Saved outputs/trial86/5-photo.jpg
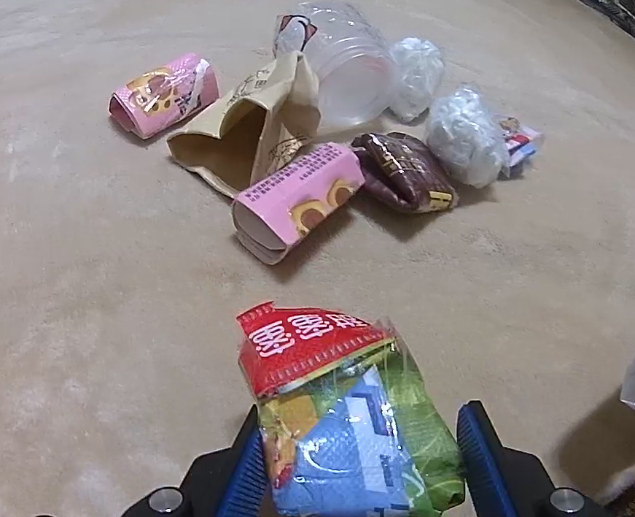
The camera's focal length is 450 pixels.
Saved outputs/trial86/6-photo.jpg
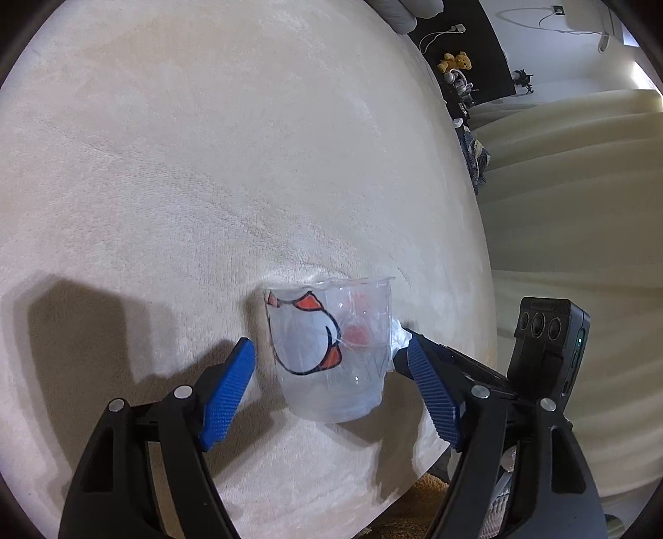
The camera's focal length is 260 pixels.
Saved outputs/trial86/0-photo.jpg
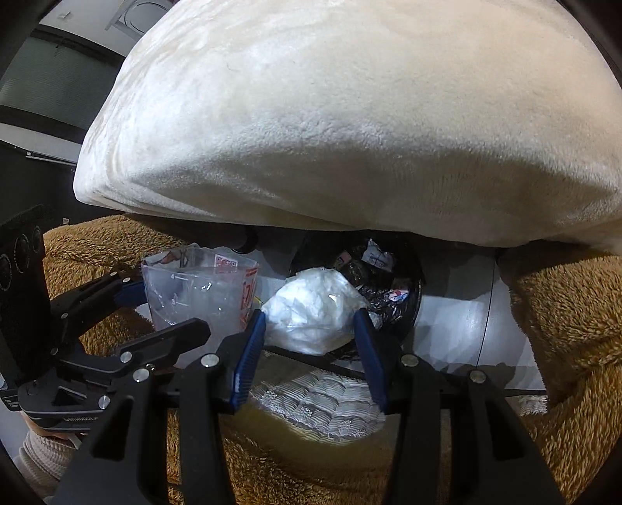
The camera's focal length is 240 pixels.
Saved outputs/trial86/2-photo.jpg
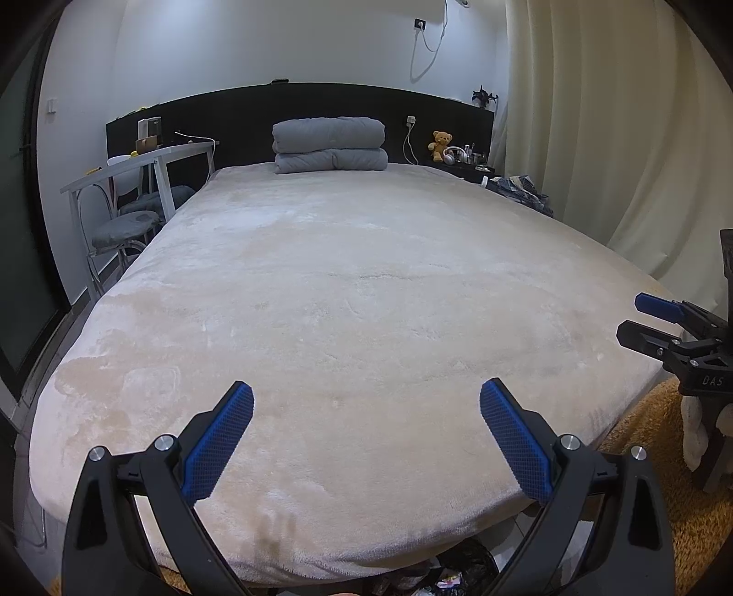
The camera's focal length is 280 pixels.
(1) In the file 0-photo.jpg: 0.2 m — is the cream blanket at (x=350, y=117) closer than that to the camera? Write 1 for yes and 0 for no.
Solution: 1
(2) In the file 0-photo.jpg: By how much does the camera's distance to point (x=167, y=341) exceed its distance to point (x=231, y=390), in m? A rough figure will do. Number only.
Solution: 0.03
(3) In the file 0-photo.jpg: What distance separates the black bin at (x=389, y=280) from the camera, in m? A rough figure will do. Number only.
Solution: 0.47
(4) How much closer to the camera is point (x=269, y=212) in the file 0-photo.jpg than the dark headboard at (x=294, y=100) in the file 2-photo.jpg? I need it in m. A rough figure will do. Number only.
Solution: 1.24
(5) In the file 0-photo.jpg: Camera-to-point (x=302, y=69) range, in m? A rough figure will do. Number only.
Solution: 0.08
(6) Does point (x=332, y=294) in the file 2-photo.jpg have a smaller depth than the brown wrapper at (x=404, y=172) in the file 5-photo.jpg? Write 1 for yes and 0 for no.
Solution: 0
